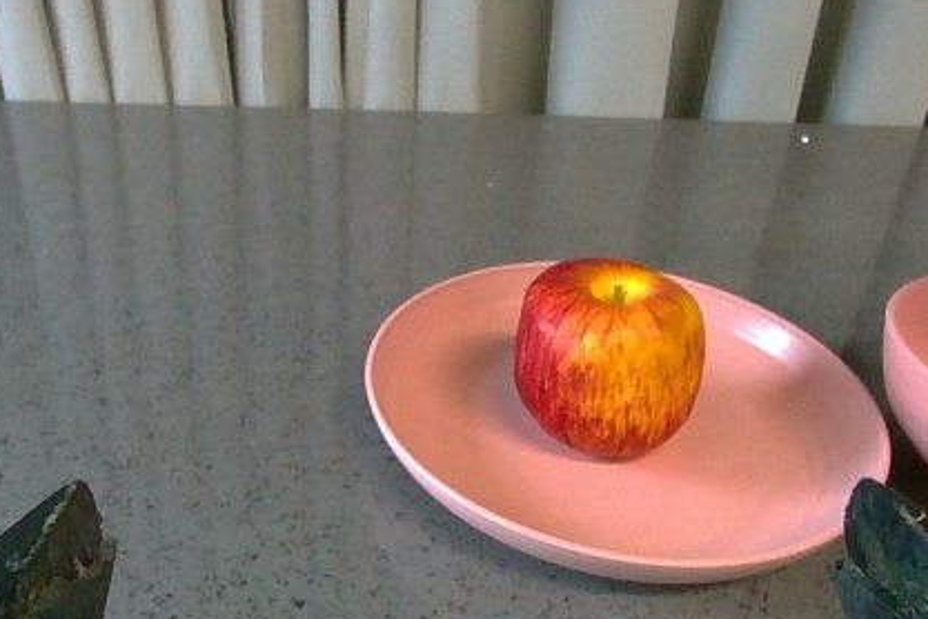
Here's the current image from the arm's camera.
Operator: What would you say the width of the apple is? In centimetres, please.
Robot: 6.7
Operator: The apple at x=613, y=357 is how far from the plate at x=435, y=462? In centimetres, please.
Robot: 7.4
